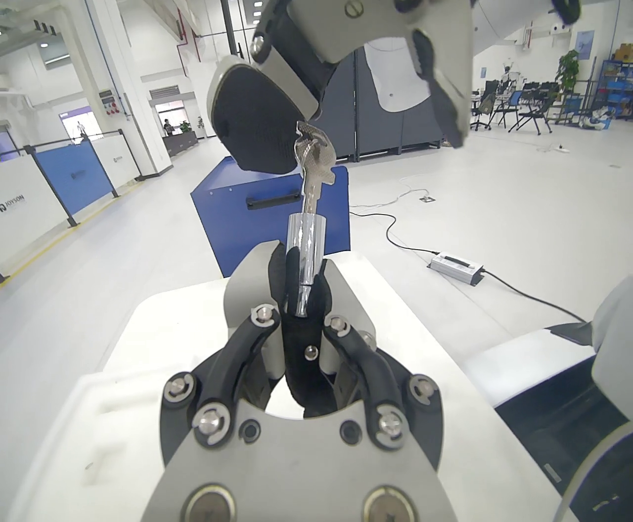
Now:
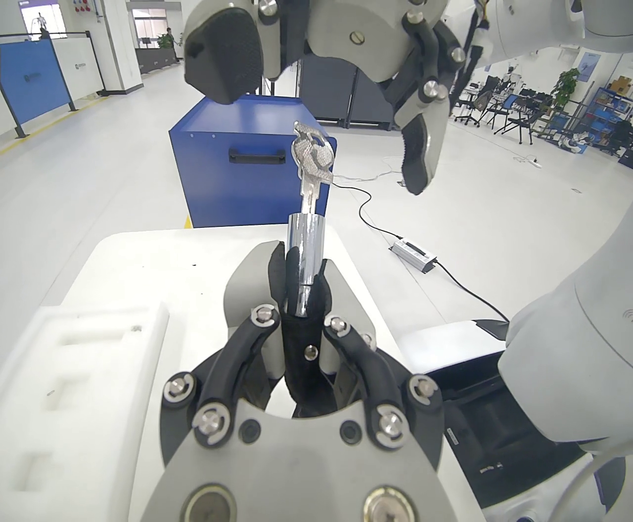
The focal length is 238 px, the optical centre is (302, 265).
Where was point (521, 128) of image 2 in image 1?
[535, 120]
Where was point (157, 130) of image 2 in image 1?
[186, 201]
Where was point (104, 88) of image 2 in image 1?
[140, 174]
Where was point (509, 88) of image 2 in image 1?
[511, 86]
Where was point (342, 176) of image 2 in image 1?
[362, 205]
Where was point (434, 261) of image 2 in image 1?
[481, 270]
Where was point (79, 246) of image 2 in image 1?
[128, 314]
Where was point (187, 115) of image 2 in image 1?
[206, 177]
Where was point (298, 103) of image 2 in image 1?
hidden
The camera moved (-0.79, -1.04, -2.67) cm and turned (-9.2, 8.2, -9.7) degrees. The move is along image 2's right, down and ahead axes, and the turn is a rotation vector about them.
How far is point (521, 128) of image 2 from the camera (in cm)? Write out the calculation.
Match in image 1: (535, 120)
Lens distortion: too large to triangulate
Depth ≈ 467.1 cm
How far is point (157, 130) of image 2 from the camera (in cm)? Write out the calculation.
Match in image 1: (186, 201)
Lens distortion: too large to triangulate
Depth ≈ 306.3 cm
